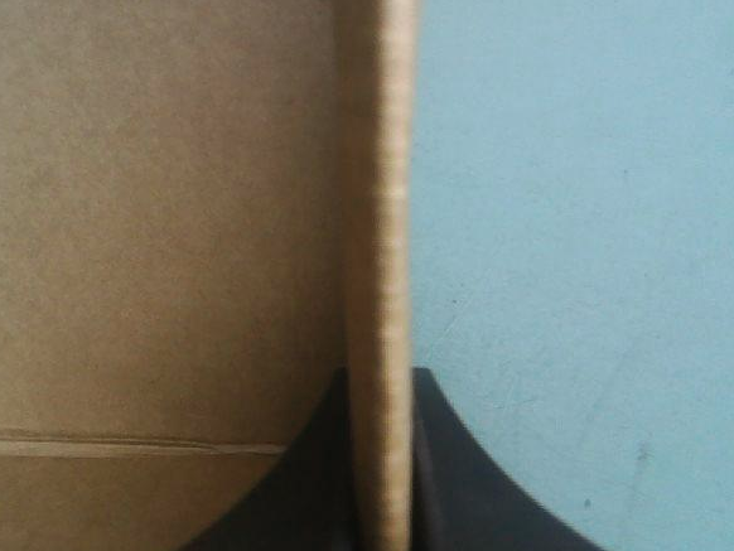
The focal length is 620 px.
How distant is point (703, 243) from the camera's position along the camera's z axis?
332mm

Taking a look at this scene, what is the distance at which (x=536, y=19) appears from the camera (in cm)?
33.9

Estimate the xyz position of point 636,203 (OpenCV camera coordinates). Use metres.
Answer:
(0.144, -0.039, 0.332)

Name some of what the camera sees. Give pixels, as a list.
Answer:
- board (382,202)

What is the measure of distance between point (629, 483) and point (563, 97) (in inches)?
7.96

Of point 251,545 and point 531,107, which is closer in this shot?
point 251,545

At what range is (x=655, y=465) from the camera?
318mm

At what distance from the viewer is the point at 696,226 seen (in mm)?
333

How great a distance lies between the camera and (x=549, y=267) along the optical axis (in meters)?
0.326

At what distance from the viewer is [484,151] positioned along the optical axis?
1.082 ft

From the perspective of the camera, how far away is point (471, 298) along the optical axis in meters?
0.321

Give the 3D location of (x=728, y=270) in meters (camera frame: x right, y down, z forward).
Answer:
(0.191, -0.003, 0.332)

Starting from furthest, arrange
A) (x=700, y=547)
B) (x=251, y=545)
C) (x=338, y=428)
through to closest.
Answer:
(x=700, y=547) > (x=338, y=428) > (x=251, y=545)

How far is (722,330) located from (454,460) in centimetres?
29.6

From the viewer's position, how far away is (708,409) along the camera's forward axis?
0.323 m

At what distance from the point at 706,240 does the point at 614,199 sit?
5.3 centimetres

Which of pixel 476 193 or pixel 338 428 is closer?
pixel 338 428
